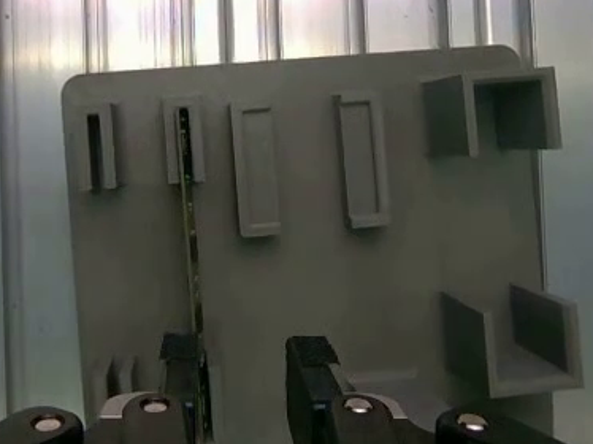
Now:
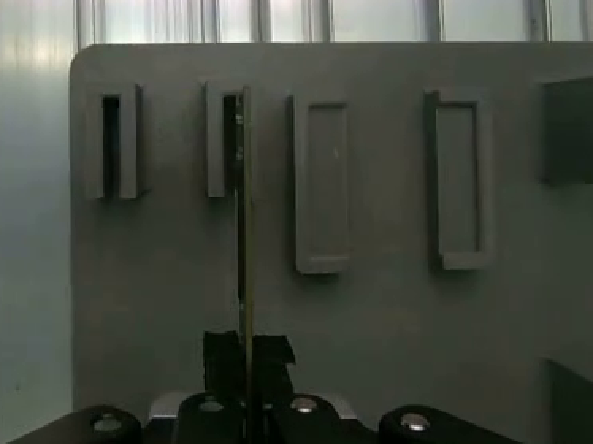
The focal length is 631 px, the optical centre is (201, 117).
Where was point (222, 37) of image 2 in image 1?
[197, 57]
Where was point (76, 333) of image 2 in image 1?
[85, 286]
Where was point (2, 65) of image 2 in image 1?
[27, 81]
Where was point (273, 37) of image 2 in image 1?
[235, 56]
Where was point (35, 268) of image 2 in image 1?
[53, 237]
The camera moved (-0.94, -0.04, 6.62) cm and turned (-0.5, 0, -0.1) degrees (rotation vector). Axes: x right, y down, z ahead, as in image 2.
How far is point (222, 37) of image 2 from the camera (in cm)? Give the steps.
Match in image 1: (197, 57)
Lens distortion: small
With the camera's turn undone = (197, 57) rotated by (0.5, 0, 0.1) degrees = (197, 51)
Disparity in x = 197 - 222 = -25 px
Pixels from centre = 197 - 201 = -4 px
Depth = (focal length × move right - pixels from centre × move ahead) / disparity = (631 × (-0.94) - (-4) × 6.62) / (-25) = (-593.14 - (-26.48)) / (-25) = -566.66 / (-25) = 22.7 cm
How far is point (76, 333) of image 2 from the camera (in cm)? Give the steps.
Match in image 1: (85, 286)
Lens distortion: small
With the camera's turn undone = (85, 286) rotated by (0.5, 0, 0.1) degrees = (85, 280)
Disparity in y = 280 - 333 = -53 px
Pixels from centre = 280 - 117 = 163 px
Depth = (focal length × move down - pixels from centre × move ahead) / disparity = (631 × (-0.04) - 163 × 6.62) / (-53) = (-25.24 - 1079.06) / (-53) = -1104.3 / (-53) = 20.8 cm
